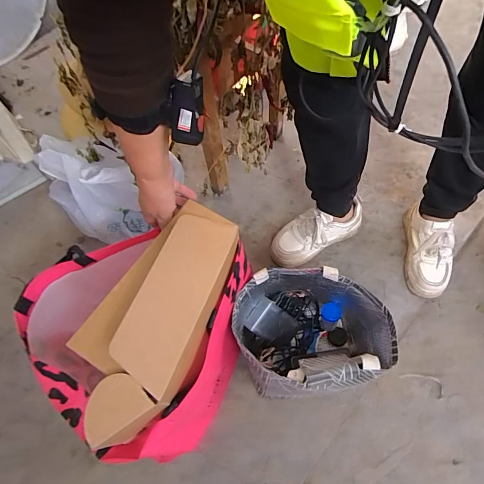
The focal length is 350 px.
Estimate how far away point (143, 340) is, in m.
0.421
